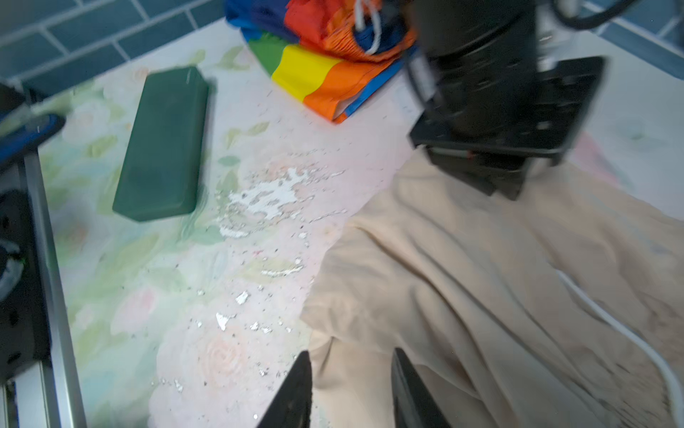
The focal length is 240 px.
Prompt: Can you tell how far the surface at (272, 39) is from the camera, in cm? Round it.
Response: Maybe 34 cm.

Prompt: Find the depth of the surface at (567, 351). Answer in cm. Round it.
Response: Roughly 17 cm.

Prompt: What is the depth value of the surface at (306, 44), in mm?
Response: Looks like 314 mm.

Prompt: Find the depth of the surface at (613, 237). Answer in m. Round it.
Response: It's roughly 0.20 m from the lens.

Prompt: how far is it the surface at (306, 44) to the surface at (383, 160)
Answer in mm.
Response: About 183 mm, straight-line.

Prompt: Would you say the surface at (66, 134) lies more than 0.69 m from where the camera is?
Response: no

